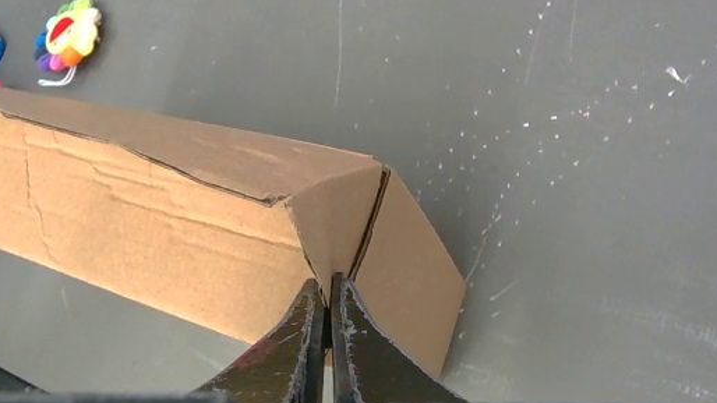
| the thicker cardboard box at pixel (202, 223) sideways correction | Left by 0.039 metres. |
